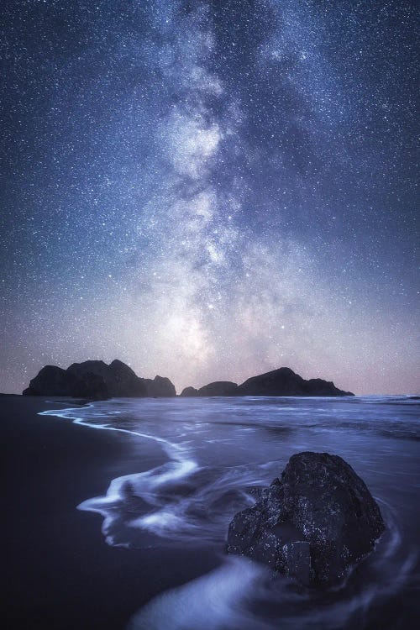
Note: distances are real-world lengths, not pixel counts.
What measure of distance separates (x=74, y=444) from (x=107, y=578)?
5.22 meters

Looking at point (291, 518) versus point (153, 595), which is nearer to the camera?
point (153, 595)

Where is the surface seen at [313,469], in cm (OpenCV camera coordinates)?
(83, 124, 246)

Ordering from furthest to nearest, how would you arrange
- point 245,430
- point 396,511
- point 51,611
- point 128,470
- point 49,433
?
point 245,430
point 49,433
point 128,470
point 396,511
point 51,611

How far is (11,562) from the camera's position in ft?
6.71

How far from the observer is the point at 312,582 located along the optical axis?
6.02 ft

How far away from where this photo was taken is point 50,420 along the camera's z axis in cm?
1125

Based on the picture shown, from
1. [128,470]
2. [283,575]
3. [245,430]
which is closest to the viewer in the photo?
[283,575]

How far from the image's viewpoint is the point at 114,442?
7062 millimetres

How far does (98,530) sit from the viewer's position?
2.58 meters

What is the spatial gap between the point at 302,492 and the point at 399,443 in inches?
271

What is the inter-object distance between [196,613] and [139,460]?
4.02m

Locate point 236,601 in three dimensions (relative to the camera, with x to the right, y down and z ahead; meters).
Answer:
(0.15, 1.67, 1.79)

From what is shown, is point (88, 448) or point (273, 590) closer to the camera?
point (273, 590)

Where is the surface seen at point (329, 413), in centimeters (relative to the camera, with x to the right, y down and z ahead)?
(731, 603, 1875)

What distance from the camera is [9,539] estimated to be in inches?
92.2

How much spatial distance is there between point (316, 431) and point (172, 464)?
632cm

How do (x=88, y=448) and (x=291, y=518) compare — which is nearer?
(x=291, y=518)

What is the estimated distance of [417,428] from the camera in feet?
35.9

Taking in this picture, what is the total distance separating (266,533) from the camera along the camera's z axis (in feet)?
7.00

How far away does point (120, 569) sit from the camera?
200 centimetres

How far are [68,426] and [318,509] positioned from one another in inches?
372

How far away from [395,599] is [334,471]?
0.78 meters
